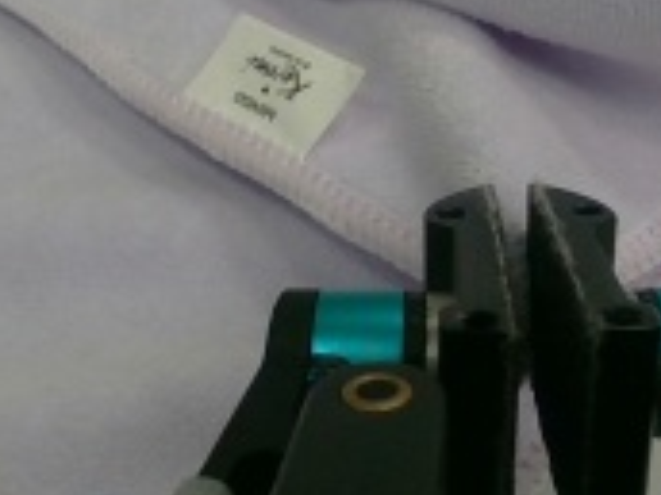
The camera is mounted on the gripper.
Which has the larger depth value, the surface at (51, 59) or the surface at (393, 485)?
The surface at (51, 59)
Which has the larger depth value, the surface at (416, 358) or the surface at (305, 132)?
The surface at (305, 132)
How far is the surface at (393, 485) to the surface at (336, 97) (centimeters)? No need to be exact. Don't use digits.
Ten centimetres
Find the distance between the surface at (336, 97) and the camera. Give it in centimeters. No need to be exact. Don't use digits.
Fifteen centimetres
Work out how far the surface at (136, 412) is from the surface at (40, 347). Give it in centimeters. No need to be exact. Don't use digits.
Two centimetres
